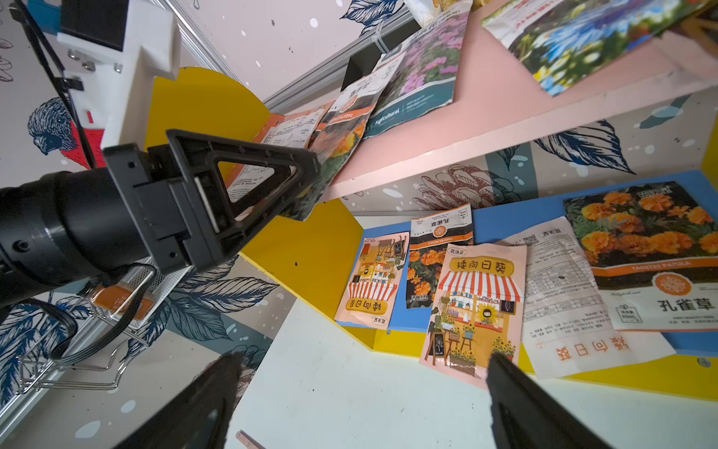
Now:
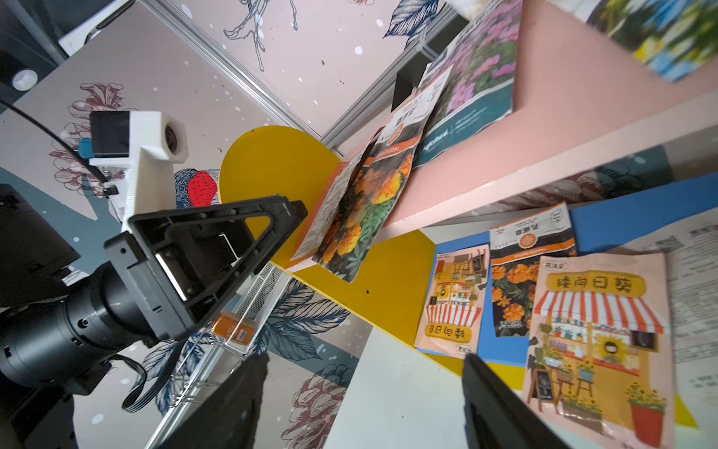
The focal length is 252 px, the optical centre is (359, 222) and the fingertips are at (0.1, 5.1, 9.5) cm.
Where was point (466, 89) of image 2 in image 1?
[418, 78]
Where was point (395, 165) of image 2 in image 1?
[348, 127]
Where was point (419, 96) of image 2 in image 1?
[373, 74]
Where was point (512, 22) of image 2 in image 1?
[458, 34]
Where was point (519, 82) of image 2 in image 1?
[459, 81]
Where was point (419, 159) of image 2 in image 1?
[371, 130]
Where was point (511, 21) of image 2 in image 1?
[457, 33]
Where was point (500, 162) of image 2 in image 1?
[439, 138]
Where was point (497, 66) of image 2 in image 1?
[443, 65]
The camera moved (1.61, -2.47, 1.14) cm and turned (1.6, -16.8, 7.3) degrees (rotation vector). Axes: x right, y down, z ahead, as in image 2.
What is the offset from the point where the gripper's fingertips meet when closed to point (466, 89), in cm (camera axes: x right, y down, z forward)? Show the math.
Same point in image 1: (418, 78)
Lens distortion: small, but non-square pixels can throw off triangulation
Depth by eye ≈ 16.6 cm
Right of the camera ≈ 7.0 cm
Down from the camera ≈ -8.1 cm
Offset = (right, down, depth) - fingertips = (7.0, -8.1, 16.6) - (0.1, 5.1, 9.5) = (6.9, -13.2, 7.1) cm
Would the fingertips close on that exact spot? no
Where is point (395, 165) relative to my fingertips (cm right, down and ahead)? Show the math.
Same point in image 1: (348, 127)
Lens distortion: small, but non-square pixels can throw off triangulation
Depth by eye ≈ 20.1 cm
Right of the camera ≈ 2.8 cm
Down from the camera ≈ -4.2 cm
Offset = (right, down, depth) - fingertips = (2.8, -4.2, 20.1) - (0.1, 5.1, 9.5) = (2.7, -9.3, 10.6) cm
Would the fingertips close on that exact spot? no
